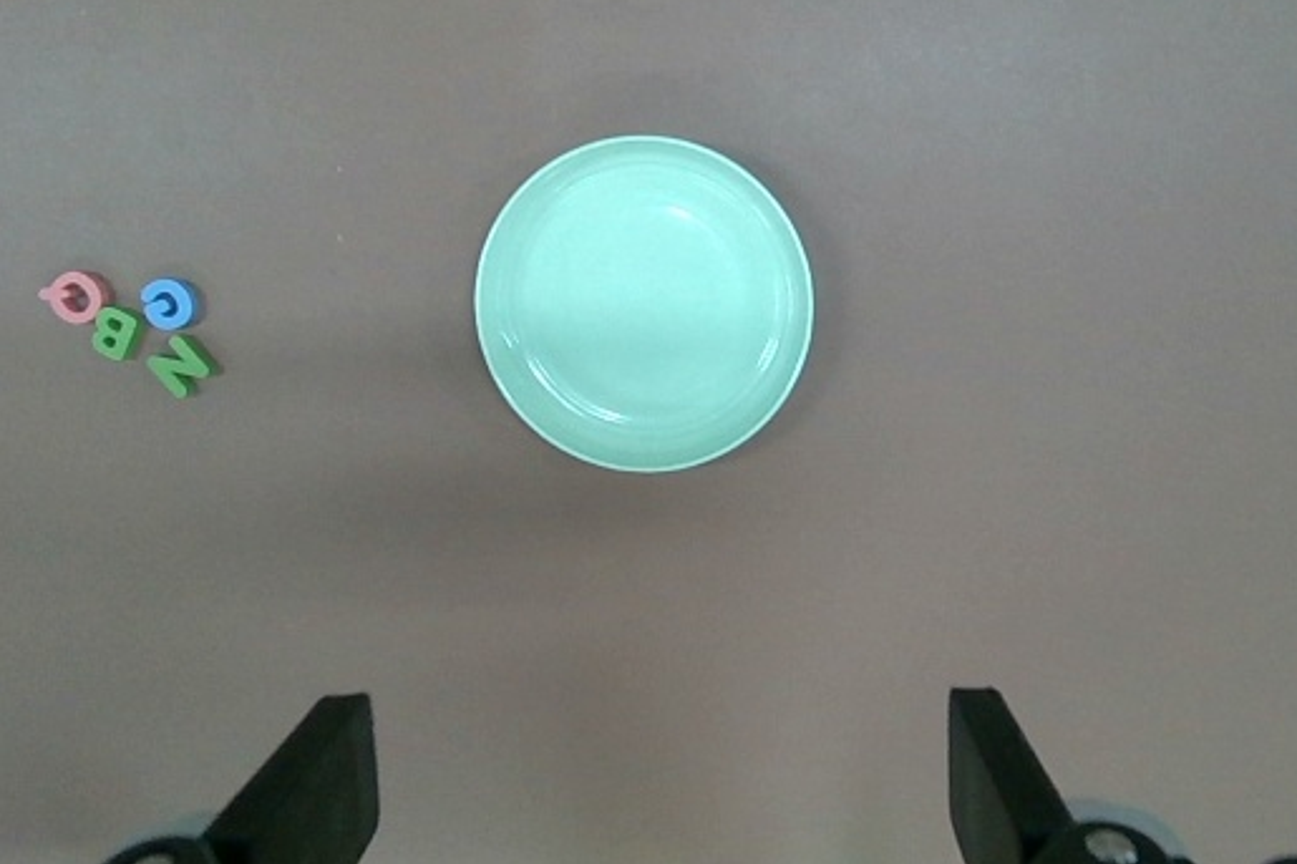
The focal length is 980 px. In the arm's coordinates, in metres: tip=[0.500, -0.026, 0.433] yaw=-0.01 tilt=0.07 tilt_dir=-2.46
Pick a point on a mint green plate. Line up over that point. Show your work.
Mint green plate: at (645, 301)
Spot straight below the gripper: (742, 335)
Error right in the image ≈ -0.058 m
Error up in the image ≈ 0.021 m
Image right, in the arm's axes = (cos(yaw), sin(yaw)) = (cos(-0.01), sin(-0.01)) = (1.000, -0.010)
Image up, in the arm's axes = (-sin(yaw), cos(yaw)) = (0.010, 1.000)
Move = error right × image right + error up × image up = -0.058 × (1.000, -0.010) + 0.021 × (0.010, 1.000) = (-0.058, 0.022) m
New position = tip + move = (0.500, -0.026) + (-0.058, 0.022) = (0.442, -0.004) m
Distance to move = √((-0.058)² + 0.022²) = 0.062 m
Already lined up (within 0.02 m)? 0.062 ≥ 0.02, so no
